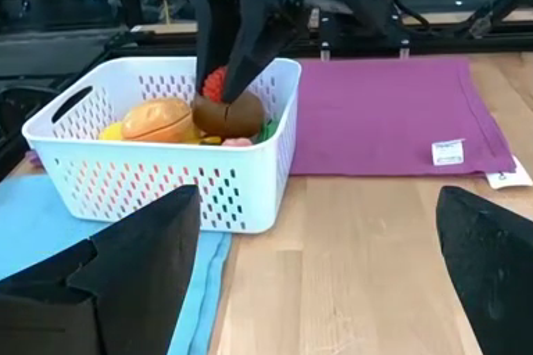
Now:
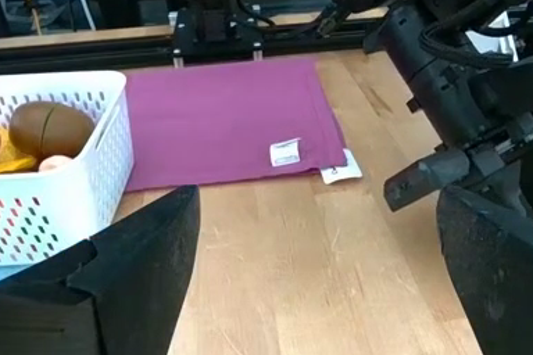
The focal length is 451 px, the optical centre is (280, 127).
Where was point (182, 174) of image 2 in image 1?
[345, 164]
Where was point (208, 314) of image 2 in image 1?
[385, 302]
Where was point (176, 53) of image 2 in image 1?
[325, 46]
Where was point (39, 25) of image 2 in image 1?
[168, 15]
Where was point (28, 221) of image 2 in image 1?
[221, 191]
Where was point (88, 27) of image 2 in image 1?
hidden
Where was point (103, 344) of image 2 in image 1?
on the gripper
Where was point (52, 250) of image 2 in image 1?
[234, 220]
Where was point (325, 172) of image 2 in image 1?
[492, 177]
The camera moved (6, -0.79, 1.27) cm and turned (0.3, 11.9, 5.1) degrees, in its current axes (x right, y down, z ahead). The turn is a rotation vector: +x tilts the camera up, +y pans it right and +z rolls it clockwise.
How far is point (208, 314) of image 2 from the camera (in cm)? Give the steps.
In image 1: (385, 302)
Lens distortion: small
With the camera's turn undone = (385, 302) rotated by (-0.3, -11.9, -5.1) degrees = (304, 294)
Disparity in x = 304 - 208 = 96 px
Pixels from centre = 304 - 280 = 24 px
Depth = (focal length * move right - pixels from centre * move ahead) / disparity = (451 * 6 - 24 * 1.27) / 96 = (2706 - 30.48) / 96 = 2675.52 / 96 = 27.9 cm
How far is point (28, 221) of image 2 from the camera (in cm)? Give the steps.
In image 1: (221, 191)
Lens distortion: small
With the camera's turn undone = (221, 191) rotated by (-0.3, -11.9, -5.1) degrees = (128, 206)
Disparity in x = 128 - 28 = 100 px
Pixels from centre = 128 - 280 = -152 px
Depth = (focal length * move right - pixels from centre * move ahead) / disparity = (451 * 6 - (-152) * 1.27) / 100 = (2706 - (-193.04)) / 100 = 2899.04 / 100 = 29.0 cm
